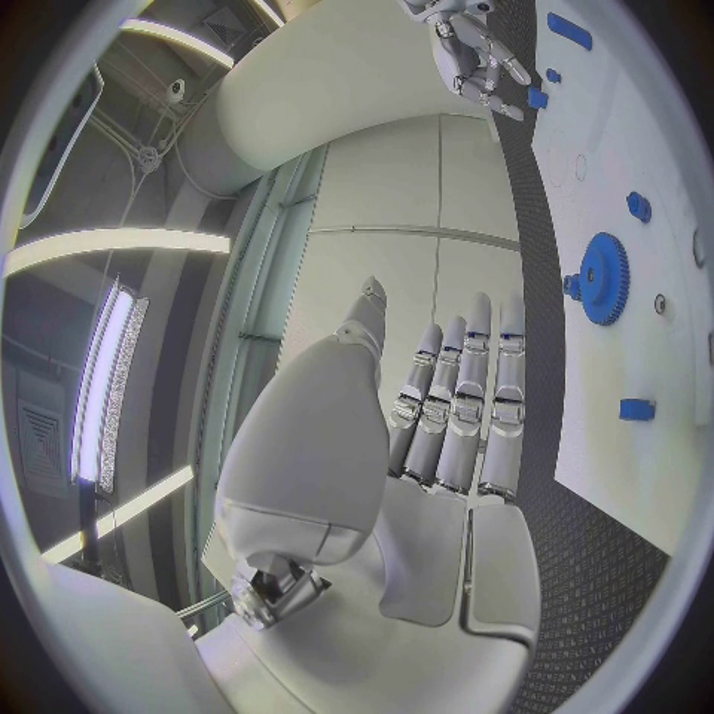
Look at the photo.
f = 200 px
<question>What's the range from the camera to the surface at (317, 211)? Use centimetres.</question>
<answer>Around 115.1 centimetres</answer>
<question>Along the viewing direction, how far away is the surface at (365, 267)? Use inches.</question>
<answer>Around 39.4 inches</answer>
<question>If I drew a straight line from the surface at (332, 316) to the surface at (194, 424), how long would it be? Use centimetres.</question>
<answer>Around 137.5 centimetres</answer>
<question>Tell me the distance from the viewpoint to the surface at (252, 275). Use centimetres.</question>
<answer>Around 159.7 centimetres</answer>
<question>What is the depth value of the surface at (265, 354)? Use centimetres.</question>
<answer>Around 158.3 centimetres</answer>
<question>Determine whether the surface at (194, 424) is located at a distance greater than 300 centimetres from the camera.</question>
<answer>No</answer>
